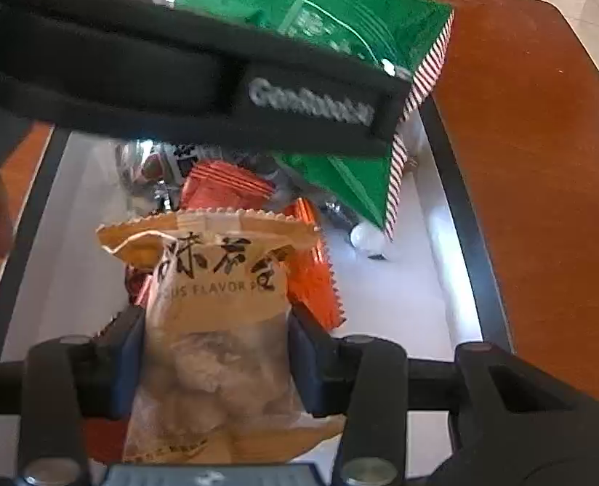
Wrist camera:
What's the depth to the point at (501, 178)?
around 29 cm
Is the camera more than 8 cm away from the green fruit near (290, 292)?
I don't see a green fruit.
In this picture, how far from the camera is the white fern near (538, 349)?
This photo doesn't show any white fern.
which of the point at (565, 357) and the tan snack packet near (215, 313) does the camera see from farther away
the point at (565, 357)
